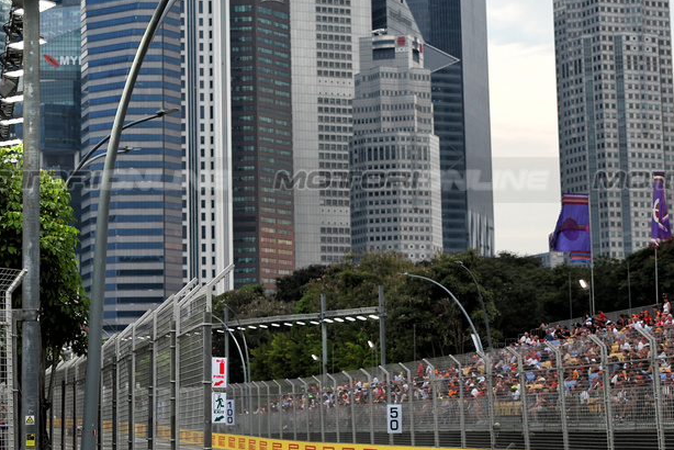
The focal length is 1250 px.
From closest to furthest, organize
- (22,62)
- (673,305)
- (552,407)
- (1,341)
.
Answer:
1. (1,341)
2. (22,62)
3. (552,407)
4. (673,305)

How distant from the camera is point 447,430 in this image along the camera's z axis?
111 feet

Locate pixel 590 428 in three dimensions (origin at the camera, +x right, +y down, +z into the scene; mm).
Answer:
(5086, 4102, 25791)

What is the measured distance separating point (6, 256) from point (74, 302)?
169 centimetres

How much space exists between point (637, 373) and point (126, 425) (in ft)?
33.2

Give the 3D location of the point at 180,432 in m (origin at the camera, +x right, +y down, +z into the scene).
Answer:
(-1.87, 2.48, 14.88)

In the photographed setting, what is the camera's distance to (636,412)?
23713 millimetres

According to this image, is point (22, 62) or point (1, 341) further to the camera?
point (22, 62)

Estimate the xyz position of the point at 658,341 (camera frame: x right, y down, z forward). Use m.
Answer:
(5.73, 2.08, 22.91)

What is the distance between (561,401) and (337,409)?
1829 centimetres

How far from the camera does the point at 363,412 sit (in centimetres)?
4109

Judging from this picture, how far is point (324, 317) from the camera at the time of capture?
225 feet

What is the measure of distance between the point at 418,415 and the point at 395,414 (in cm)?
180

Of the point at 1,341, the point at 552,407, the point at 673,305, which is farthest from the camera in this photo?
the point at 673,305

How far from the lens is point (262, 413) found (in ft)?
185

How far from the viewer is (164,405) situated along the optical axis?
1561 cm

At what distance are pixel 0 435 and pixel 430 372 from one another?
21.7 meters

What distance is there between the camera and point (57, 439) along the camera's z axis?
105 feet

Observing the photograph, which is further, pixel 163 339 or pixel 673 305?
pixel 673 305

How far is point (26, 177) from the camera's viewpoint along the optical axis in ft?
53.9

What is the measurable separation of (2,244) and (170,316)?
862 centimetres

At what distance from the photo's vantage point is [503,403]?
1174 inches

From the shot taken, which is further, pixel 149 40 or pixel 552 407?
pixel 552 407
